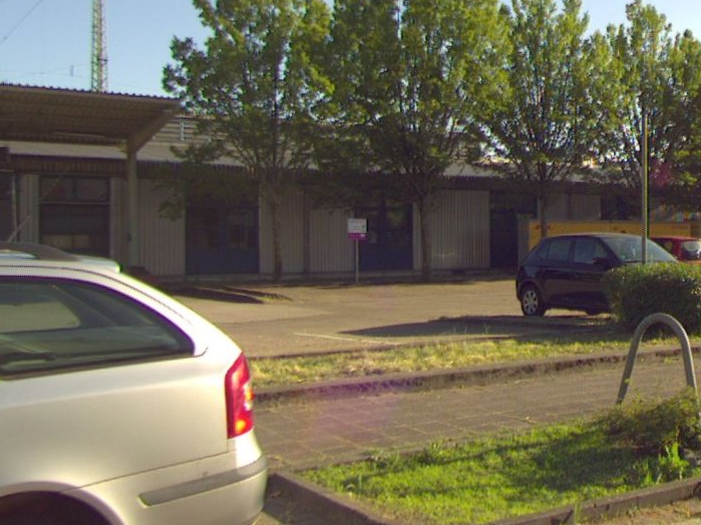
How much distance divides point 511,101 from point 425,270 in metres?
5.84

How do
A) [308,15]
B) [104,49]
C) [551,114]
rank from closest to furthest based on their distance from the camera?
[308,15] → [551,114] → [104,49]

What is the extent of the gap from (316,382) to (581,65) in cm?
2474

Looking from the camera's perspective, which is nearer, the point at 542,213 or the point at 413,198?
the point at 413,198

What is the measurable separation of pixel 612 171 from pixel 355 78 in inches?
473

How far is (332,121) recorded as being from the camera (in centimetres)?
2811

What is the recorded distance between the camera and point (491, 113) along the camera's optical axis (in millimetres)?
32871

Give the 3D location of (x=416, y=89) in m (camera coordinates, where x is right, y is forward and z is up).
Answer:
(2.04, 29.91, 5.05)

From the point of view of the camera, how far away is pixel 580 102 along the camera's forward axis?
32.1 meters

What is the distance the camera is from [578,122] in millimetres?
34964

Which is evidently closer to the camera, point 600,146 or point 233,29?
point 233,29

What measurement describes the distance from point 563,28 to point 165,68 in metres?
12.8

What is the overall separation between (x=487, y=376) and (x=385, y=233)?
26482mm

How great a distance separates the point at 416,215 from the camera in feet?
119

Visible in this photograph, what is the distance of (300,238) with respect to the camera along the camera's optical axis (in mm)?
34162

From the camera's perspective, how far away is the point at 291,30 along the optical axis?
2690cm

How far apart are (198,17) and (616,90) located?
43.9 ft

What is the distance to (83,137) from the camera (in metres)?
31.4

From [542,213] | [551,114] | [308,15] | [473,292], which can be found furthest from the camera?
[542,213]

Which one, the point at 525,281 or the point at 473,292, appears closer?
the point at 525,281

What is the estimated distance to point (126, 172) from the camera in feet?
102

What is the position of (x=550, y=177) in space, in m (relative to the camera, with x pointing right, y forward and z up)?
(8.20, 39.60, 3.32)

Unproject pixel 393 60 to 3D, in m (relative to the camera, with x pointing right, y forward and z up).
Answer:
(1.30, 28.95, 5.70)
